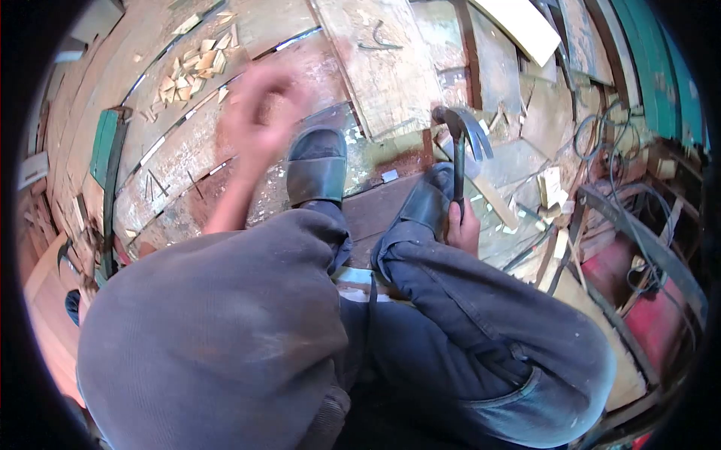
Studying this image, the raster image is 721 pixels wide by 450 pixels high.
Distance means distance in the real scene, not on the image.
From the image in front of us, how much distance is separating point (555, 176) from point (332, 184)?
562mm

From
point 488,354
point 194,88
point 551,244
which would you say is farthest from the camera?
point 551,244

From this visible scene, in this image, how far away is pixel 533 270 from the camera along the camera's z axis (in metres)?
0.69

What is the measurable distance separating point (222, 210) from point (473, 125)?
33.0 centimetres

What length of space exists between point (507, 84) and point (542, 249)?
0.60m

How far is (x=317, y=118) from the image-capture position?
38.0 cm

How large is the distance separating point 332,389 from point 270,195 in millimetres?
428

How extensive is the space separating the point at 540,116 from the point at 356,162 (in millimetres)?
450

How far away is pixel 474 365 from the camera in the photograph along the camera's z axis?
16.9 cm

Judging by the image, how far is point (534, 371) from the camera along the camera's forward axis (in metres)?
0.11

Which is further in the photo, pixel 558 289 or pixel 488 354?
pixel 558 289

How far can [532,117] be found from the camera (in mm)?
387

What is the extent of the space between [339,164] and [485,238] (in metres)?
0.43

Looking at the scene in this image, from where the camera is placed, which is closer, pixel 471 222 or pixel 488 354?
pixel 488 354

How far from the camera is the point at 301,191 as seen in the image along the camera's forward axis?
1.265ft

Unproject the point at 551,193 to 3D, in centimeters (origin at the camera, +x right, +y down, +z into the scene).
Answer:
(49.5, -7.5, 47.5)

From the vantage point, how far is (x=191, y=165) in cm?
39.0

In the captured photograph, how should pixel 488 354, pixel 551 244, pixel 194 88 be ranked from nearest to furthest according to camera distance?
pixel 488 354 → pixel 194 88 → pixel 551 244

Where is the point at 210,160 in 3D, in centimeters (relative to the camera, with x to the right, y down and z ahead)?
(-33.2, -12.7, 38.8)

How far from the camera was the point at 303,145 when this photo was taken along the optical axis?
1.241 ft

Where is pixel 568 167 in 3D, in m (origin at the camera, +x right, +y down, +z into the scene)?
(0.576, -0.155, 0.460)

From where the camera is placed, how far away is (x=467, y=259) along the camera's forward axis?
26.0 cm
